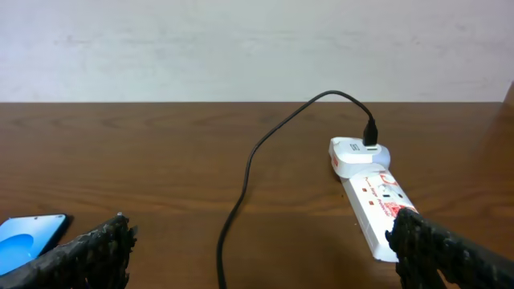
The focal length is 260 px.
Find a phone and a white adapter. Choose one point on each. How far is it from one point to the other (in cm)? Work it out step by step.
Phone: at (30, 234), depth: about 28.3 cm
White adapter: at (377, 197), depth: about 30.6 cm
Offset in the image plane: about 39.2 cm
Depth offset = 30.6 - 28.3 = 2.3 cm
Straight-line distance = sqrt(offset in the image plane^2 + depth offset^2) = sqrt(39.2^2 + 2.3^2) = 39.3 cm
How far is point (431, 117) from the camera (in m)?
0.518
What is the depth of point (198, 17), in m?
0.525
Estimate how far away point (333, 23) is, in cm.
52.7
